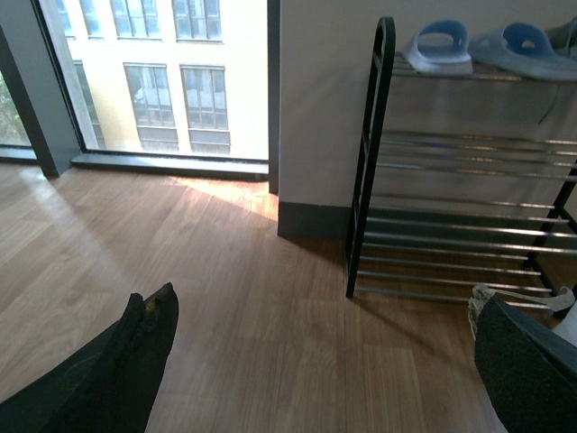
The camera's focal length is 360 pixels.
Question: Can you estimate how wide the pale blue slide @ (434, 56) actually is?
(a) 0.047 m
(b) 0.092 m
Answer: b

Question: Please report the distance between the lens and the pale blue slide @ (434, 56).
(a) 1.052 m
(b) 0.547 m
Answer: b

